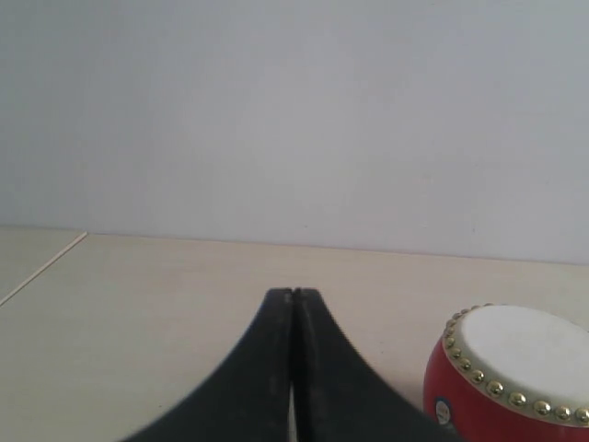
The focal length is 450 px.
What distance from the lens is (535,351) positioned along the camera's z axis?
0.32 metres

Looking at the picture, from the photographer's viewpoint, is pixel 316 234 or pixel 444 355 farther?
pixel 316 234

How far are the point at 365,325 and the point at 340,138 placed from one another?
0.25m

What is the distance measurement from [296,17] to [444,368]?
0.42m

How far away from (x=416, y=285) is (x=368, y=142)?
0.656ft

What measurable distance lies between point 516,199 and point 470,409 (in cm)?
39.9

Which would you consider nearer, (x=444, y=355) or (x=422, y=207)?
(x=444, y=355)

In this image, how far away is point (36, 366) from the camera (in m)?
0.44

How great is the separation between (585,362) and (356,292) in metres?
0.29

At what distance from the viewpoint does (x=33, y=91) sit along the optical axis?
0.62 m

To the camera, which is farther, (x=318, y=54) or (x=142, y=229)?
(x=142, y=229)

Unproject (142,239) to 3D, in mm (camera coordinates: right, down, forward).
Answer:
(-232, 60, 700)

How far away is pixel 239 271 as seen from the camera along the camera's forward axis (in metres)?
0.62

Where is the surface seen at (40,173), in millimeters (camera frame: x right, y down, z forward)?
(-371, -40, 674)

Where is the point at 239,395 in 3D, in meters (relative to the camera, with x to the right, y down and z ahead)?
(-0.008, 0.030, 0.069)

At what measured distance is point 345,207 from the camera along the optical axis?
65.4cm

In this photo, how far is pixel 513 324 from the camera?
0.35m

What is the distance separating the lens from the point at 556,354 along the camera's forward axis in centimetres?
31.7

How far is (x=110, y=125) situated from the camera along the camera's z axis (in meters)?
0.63

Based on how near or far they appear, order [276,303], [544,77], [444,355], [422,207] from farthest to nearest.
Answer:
[422,207]
[544,77]
[444,355]
[276,303]

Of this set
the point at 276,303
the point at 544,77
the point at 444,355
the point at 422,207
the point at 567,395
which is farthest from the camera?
the point at 422,207

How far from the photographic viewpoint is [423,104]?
58.4 centimetres

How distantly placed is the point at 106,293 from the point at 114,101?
25.5cm
